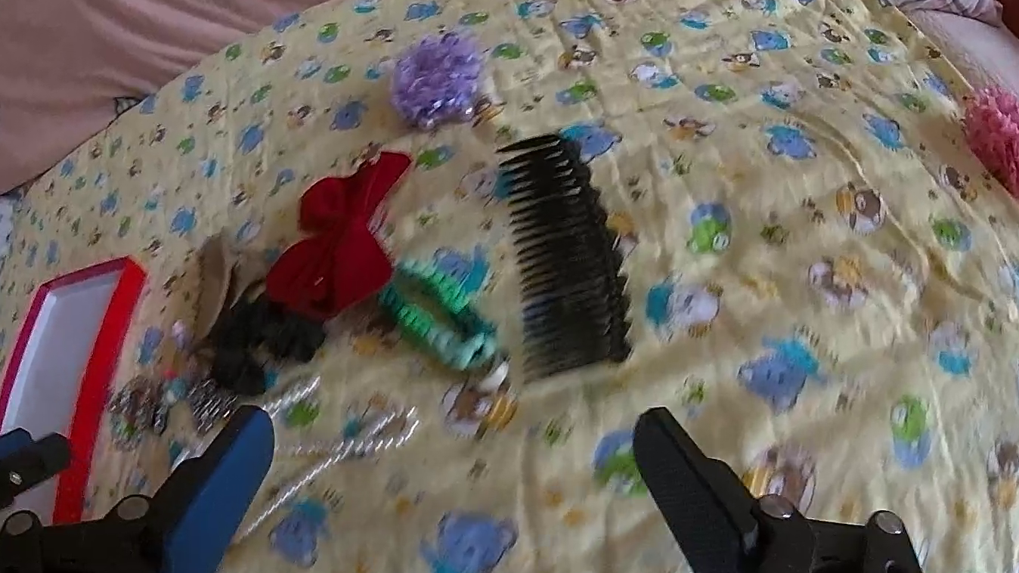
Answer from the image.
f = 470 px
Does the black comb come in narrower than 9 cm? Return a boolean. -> True
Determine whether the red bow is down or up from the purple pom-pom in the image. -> Down
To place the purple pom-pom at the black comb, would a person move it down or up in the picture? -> Down
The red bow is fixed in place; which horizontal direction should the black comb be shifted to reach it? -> Left
